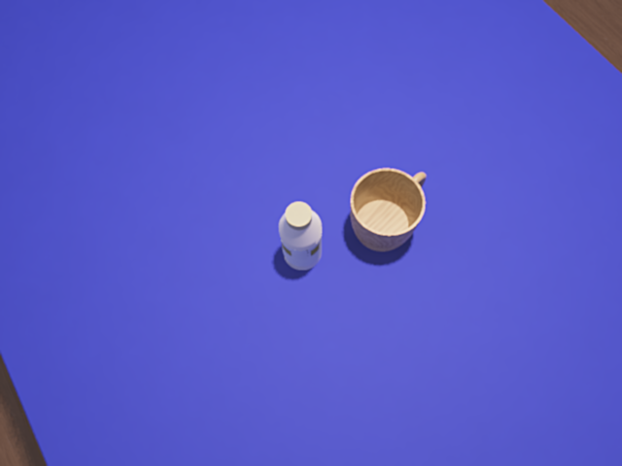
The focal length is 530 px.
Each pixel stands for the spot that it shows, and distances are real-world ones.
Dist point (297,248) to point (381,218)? 152mm.
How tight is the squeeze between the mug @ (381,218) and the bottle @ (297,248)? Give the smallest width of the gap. 43mm.
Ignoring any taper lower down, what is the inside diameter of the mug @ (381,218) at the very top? 86mm.
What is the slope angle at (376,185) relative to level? 85°.
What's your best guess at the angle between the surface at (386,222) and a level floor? 0°.
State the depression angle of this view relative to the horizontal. 68°.
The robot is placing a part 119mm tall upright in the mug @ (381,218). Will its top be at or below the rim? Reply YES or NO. NO.
